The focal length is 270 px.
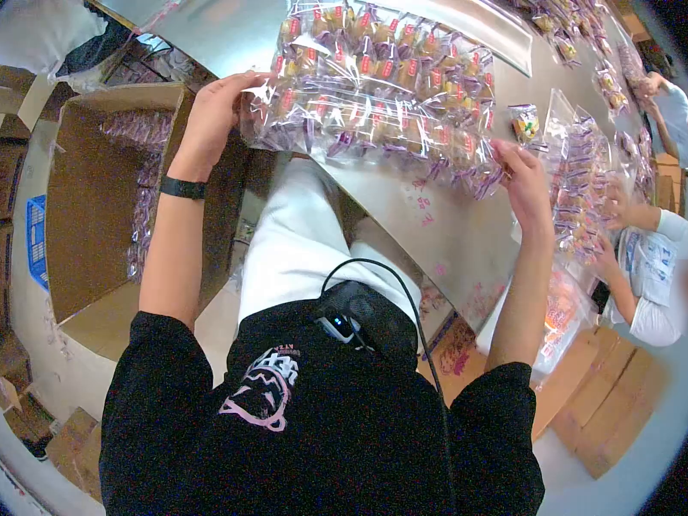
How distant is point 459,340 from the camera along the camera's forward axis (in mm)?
1002

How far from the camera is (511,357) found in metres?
0.312

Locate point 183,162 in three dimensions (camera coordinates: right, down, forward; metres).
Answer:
(-0.170, -0.103, 0.231)

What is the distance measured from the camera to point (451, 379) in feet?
2.967

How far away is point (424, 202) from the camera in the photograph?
0.392 metres

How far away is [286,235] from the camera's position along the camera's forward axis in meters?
0.452

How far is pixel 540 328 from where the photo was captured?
289 millimetres

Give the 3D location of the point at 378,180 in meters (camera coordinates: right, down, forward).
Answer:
(0.053, -0.114, 0.380)

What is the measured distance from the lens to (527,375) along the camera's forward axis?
0.288 meters

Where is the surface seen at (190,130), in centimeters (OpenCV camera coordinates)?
(-16.4, -13.9, 22.7)

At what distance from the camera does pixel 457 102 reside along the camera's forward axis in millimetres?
301

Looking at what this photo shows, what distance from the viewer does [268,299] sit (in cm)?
44.1

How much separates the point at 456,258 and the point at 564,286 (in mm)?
336
